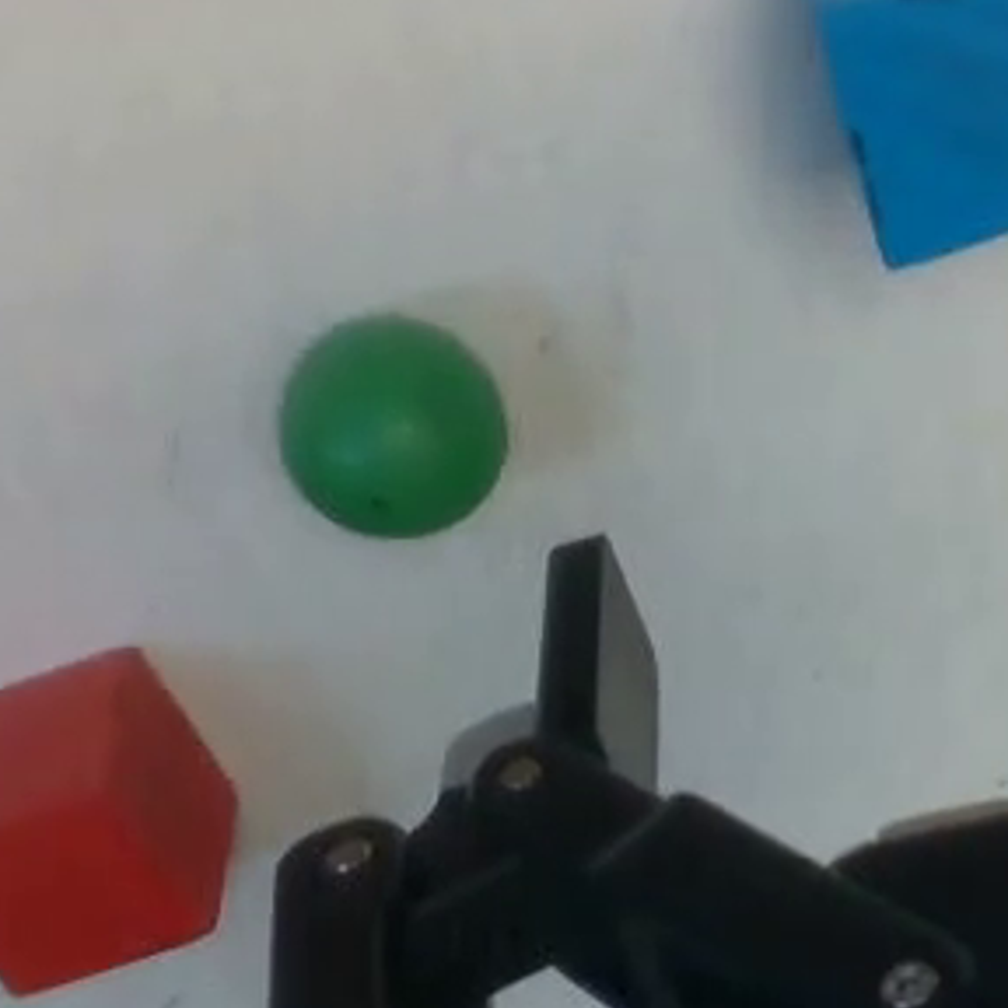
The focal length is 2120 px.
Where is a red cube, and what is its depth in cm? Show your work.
Pixel: (68, 820)
Endpoints: (18, 684), (115, 969)
Apparent size = √((115 - 18)² + (969 - 684)²) = 301 px
Actual size ≈ 6.7 cm
Distance = focal length · actual size / apparent size = 2120 · 6.7 / 301 = 47.2 cm
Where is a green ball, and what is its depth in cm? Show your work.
Pixel: (393, 425)
Endpoints: (281, 425), (505, 425)
Apparent size = 505 - 281 = 224 px
Actual size ≈ 4.3 cm
Distance = focal length · actual size / apparent size = 2120 · 4.3 / 224 = 40.7 cm
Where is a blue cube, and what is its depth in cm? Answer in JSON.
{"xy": [971, 64], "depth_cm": 34.4}
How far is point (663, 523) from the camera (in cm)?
46.7
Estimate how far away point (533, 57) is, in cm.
39.7
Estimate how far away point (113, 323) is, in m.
0.425
